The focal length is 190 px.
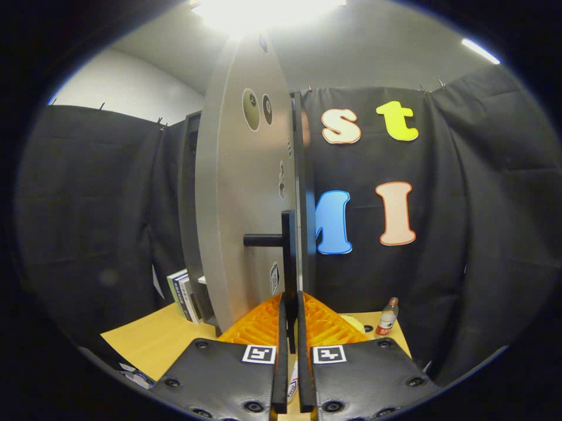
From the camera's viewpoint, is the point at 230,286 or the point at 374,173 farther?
the point at 374,173

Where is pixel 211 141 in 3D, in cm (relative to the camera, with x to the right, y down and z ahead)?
(-3.9, -4.4, 9.6)

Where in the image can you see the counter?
[162,342]

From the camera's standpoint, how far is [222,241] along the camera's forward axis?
0.325ft

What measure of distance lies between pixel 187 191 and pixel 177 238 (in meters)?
0.579

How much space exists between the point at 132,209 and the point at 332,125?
1.197m

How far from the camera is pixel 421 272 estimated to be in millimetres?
629

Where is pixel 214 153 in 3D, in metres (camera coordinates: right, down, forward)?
(-0.036, -0.035, 0.096)

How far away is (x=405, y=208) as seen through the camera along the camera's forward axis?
0.670m

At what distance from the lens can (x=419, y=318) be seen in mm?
603

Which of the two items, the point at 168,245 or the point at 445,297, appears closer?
the point at 445,297

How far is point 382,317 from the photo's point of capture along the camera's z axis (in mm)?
477

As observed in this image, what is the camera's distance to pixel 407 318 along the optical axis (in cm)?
62.9

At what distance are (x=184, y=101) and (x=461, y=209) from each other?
7.938 feet

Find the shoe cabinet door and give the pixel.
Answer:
(236, 193)

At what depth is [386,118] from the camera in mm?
688

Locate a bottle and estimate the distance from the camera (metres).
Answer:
(388, 316), 0.463 metres

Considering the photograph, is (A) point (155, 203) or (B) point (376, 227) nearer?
(B) point (376, 227)

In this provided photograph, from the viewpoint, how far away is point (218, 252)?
97 mm

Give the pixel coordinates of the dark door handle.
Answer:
(287, 256)

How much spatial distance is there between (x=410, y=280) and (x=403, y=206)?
380 mm
